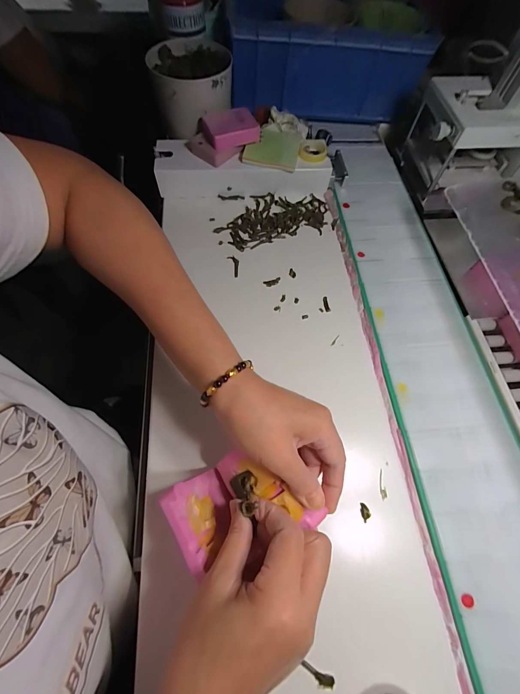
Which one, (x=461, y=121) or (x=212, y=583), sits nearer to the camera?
(x=212, y=583)

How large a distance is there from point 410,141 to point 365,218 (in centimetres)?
19.9

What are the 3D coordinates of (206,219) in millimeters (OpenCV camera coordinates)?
(-80, -191, 456)

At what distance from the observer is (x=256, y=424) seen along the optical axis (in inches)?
8.38

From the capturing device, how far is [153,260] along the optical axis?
23.4 cm

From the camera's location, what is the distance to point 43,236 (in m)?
0.226

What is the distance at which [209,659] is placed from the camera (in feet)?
0.538

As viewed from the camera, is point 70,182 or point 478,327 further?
point 478,327

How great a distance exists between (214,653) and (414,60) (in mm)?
771

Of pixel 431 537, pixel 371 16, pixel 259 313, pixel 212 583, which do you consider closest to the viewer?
pixel 212 583

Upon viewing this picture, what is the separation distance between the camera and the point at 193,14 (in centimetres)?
43.4

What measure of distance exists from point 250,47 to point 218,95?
12.3 cm

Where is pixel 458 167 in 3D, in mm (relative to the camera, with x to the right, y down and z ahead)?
(307, -278, 472)

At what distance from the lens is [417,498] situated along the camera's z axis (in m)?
0.300

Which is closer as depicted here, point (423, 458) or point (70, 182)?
point (70, 182)

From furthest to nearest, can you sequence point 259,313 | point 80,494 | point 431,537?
point 259,313, point 431,537, point 80,494

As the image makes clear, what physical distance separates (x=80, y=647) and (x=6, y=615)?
0.065 metres

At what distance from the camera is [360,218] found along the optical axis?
1.473 ft

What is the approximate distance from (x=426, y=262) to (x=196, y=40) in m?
0.467

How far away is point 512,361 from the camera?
1.222 ft

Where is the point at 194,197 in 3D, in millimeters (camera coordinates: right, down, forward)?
(-101, -229, 468)

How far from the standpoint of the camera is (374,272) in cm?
40.7

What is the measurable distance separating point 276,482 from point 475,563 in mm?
197
